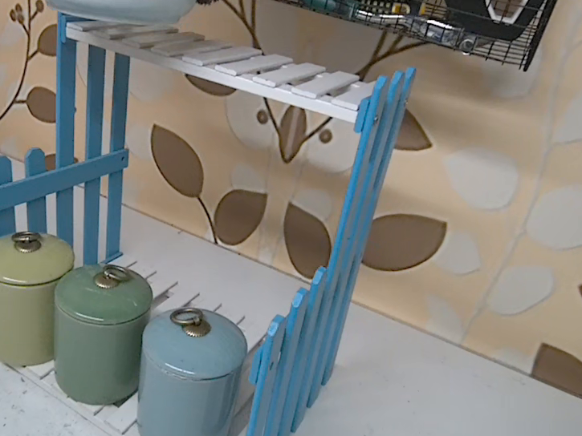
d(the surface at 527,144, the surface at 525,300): 17 cm.
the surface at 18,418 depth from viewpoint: 42 cm.
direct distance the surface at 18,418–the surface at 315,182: 44 cm.
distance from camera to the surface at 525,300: 67 cm.
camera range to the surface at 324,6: 49 cm.
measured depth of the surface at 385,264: 71 cm.
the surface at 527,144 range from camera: 63 cm.
